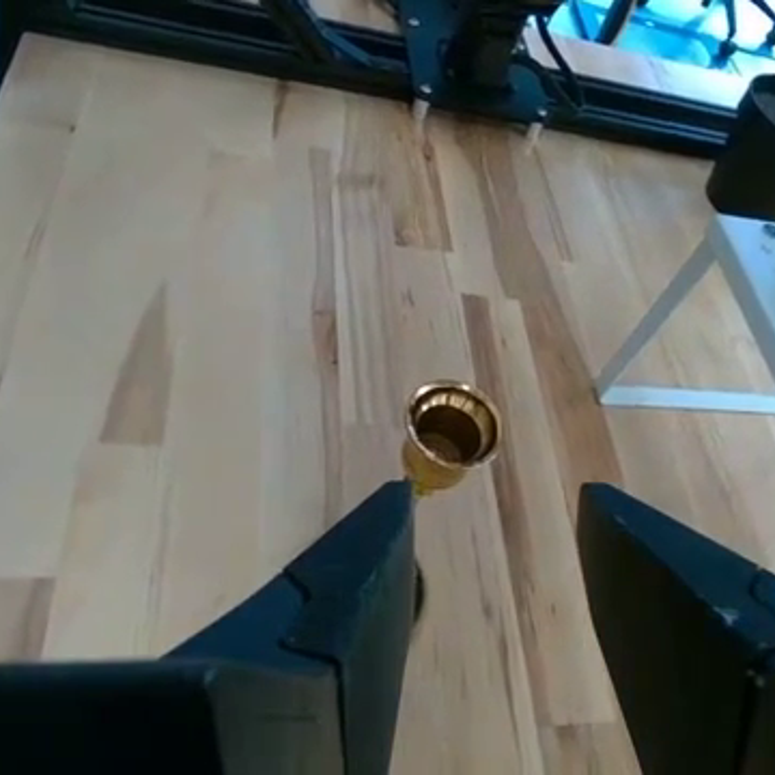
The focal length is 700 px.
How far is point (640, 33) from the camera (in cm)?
289.8
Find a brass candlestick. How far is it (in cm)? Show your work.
Pixel: (451, 410)
Edge pixels: (403, 450), (496, 409)
Size in pixels = sqrt((496 - 403)^2 + (450 - 409)^2) = 102 px
True size: about 3.4 cm
Depth = focal length * true size / size in pixels = 700 * 3.4 / 102 = 23.3 cm
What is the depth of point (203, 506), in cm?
35.1
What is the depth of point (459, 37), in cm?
59.7
